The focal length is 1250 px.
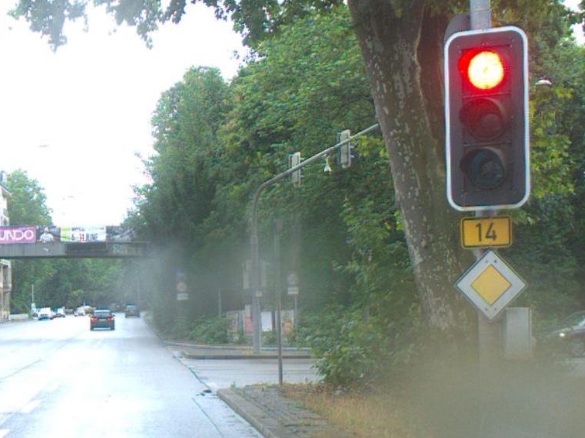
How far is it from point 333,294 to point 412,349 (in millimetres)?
37770

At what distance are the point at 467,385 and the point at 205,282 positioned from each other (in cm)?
4106

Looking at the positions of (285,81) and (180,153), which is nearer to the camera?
(285,81)

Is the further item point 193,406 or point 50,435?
point 193,406

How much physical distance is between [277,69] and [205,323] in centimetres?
1197

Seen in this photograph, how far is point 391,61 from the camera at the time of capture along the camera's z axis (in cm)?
2340

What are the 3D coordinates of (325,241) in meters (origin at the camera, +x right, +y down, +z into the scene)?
(1.65, 1.09, 64.40)

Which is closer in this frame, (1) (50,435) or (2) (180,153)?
(1) (50,435)

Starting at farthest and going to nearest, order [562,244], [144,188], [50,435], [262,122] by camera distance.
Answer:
[144,188] → [562,244] → [262,122] → [50,435]

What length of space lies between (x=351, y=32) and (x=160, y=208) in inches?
1698

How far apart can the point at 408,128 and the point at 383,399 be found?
623 cm

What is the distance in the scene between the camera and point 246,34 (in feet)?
74.0

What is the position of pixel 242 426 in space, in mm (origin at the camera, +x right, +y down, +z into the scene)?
(-648, 2631, 16612)

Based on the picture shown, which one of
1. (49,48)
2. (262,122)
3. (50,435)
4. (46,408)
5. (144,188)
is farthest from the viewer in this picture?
(144,188)

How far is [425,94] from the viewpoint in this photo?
24270mm

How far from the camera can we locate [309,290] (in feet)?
195

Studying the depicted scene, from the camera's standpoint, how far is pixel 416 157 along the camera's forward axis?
23.0 meters

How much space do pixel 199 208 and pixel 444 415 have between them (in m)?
48.6

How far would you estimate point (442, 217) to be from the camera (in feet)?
75.2

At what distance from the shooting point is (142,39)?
27924mm

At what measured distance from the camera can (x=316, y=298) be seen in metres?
58.4

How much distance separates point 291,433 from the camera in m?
14.6

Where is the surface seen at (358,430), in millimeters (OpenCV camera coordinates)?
(740, 2281, 14220)
